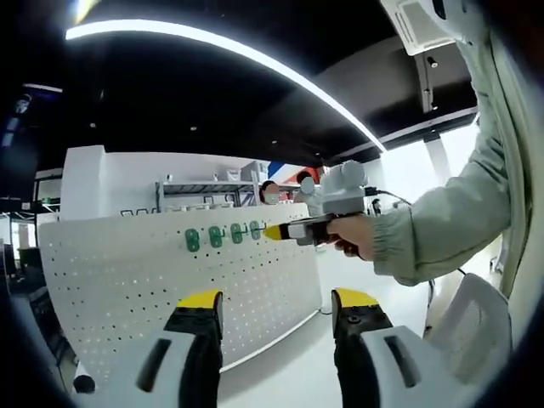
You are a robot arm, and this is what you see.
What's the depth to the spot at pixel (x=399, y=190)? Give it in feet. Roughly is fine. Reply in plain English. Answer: The image puts the spot at pixel (x=399, y=190) at a depth of 15 feet.
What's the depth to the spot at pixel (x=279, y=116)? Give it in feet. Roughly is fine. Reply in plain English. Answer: The image puts the spot at pixel (x=279, y=116) at a depth of 9 feet.
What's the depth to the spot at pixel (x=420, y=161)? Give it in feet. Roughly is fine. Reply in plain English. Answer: The image puts the spot at pixel (x=420, y=161) at a depth of 13 feet.
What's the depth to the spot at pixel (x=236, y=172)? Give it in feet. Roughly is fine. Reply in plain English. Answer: The image puts the spot at pixel (x=236, y=172) at a depth of 10 feet.
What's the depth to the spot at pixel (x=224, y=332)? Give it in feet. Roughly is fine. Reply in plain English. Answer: The image puts the spot at pixel (x=224, y=332) at a depth of 1 foot.
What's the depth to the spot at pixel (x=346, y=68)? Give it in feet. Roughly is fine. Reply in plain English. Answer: The image puts the spot at pixel (x=346, y=68) at a depth of 6 feet.
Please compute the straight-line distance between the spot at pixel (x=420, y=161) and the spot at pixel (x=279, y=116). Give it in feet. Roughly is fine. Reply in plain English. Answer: The segment joining the spot at pixel (x=420, y=161) and the spot at pixel (x=279, y=116) has a length of 15 feet.
